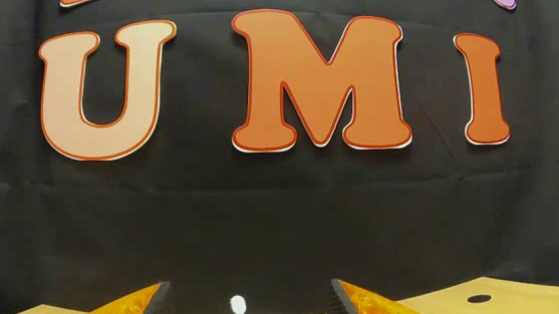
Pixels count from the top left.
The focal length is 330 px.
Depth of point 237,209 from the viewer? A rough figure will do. approx. 61 cm
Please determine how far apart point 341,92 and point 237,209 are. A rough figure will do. approx. 34 cm
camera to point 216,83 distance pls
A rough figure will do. approx. 59 cm
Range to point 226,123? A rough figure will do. approx. 60 cm
